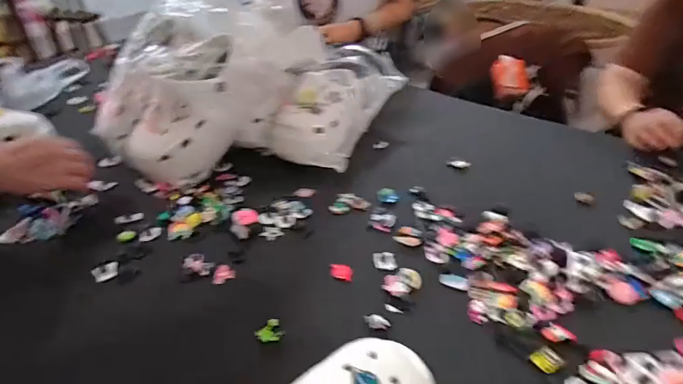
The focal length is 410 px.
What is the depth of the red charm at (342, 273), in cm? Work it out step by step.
Opposite edges: (329, 272), (353, 272)
Real size ≈ 2.9 cm
Size in pixels = 353 − 329 = 24 px
Distance from the camera = focal length × real size / size in pixels = 410 × 2.9 / 24 = 49.5 cm
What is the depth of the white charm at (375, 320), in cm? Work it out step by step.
Opposite edges: (365, 322), (389, 322)
Real size ≈ 2.7 cm
Size in pixels = 389 − 365 = 24 px
Distance from the camera = focal length × real size / size in pixels = 410 × 2.7 / 24 = 46.1 cm
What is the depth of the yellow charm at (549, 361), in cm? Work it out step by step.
Opposite edges: (535, 350), (558, 370)
Real size ≈ 3.1 cm
Size in pixels = √((558 − 535)² + (370 − 350)²) = 30 px
Distance from the camera = focal length × real size / size in pixels = 410 × 3.1 / 30 = 42.4 cm
